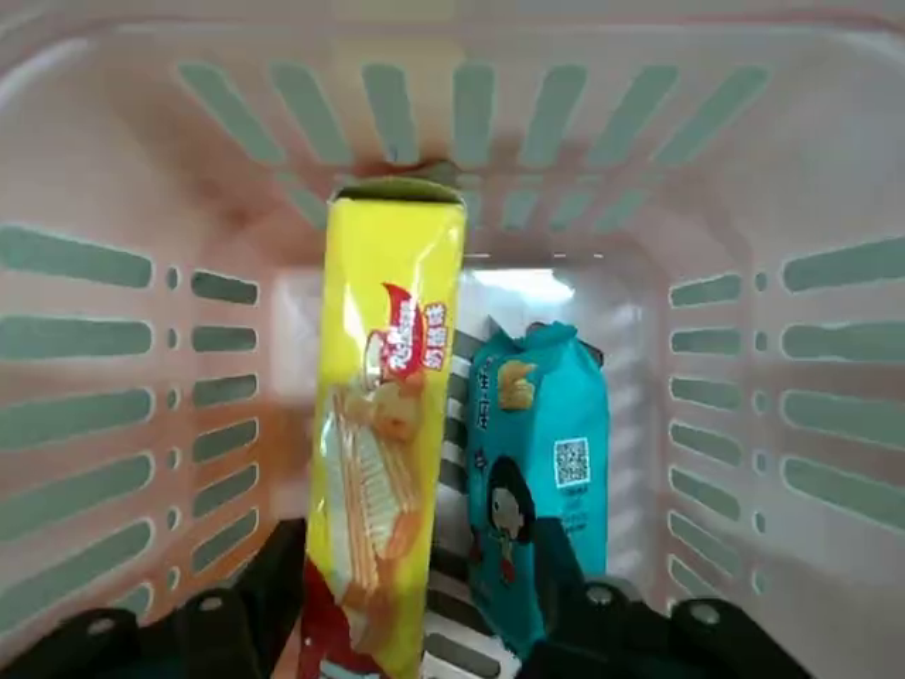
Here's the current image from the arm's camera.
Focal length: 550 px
Query: how far forward must the claw go to be level with the teal packet seen at [539, 410]
Result: 1.9 cm.
Query: Is 16 cm more than the distance from the fingertips to the yellow packet seen at [398, 229]? Return a boolean.
Result: True
Query: Looking at the image, how far left or right of the fingertips is the teal packet seen at [539, 410]?
Result: Right by 3.5 cm.
